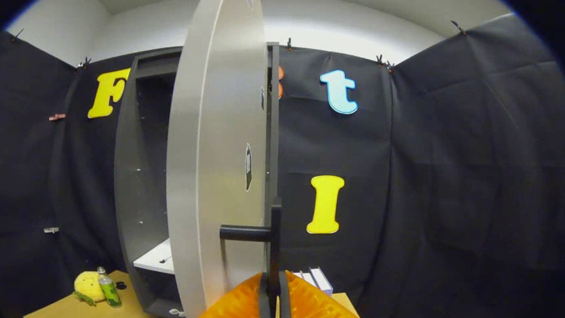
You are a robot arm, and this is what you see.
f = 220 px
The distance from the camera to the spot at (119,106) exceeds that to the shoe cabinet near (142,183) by 0.260 m.
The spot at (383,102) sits 0.985 m from the camera.
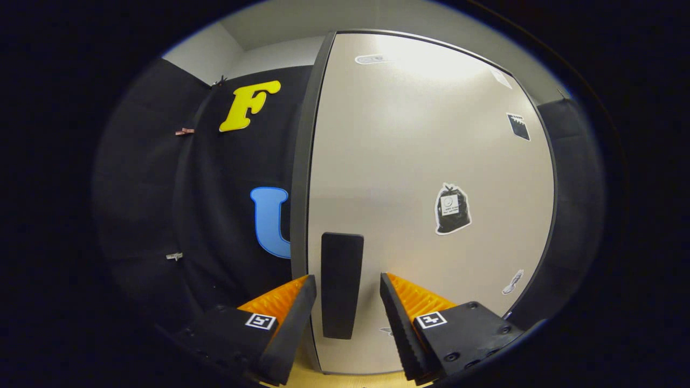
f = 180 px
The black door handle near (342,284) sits 0.136 m from the camera.
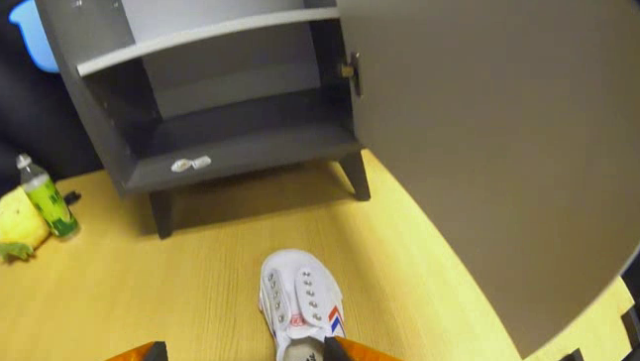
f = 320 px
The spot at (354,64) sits 0.370 m from the camera.
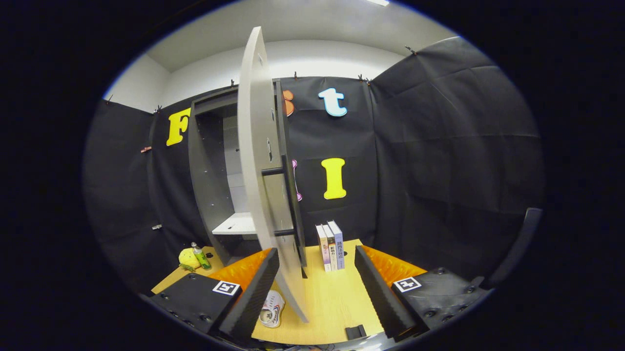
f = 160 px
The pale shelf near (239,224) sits 0.578 m from the camera.
